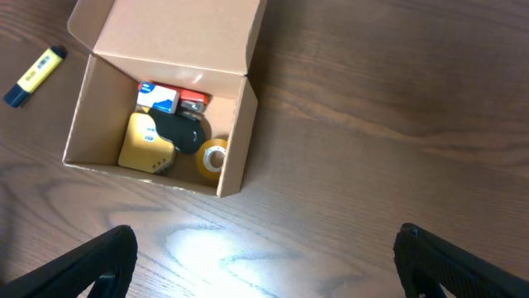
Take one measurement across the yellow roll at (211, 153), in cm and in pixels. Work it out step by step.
Physical span ~ 5.3 cm
Edge pixels: (205, 177), (215, 139)
Apparent span = sqrt((215 - 205)**2 + (177 - 139)**2) = 39 px
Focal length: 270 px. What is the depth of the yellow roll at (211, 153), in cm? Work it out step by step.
Distance = focal length * physical span / apparent span = 270 * 5.3 / 39 = 36.7 cm
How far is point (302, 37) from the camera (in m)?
0.391
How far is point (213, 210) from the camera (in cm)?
37.7
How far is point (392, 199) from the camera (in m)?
0.350
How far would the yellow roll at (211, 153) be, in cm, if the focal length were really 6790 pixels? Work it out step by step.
Distance = focal length * physical span / apparent span = 6790 * 5.3 / 39 = 922.7 cm
